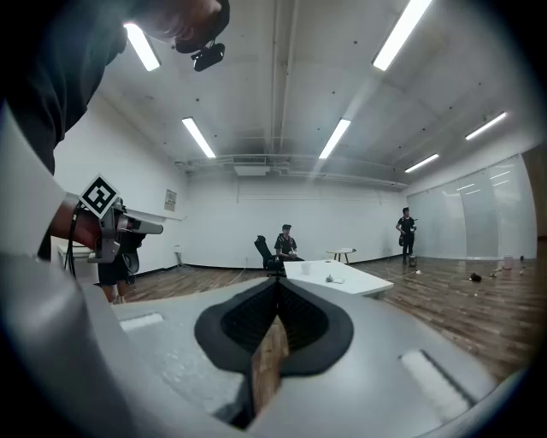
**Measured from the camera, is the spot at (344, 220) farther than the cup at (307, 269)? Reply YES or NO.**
YES

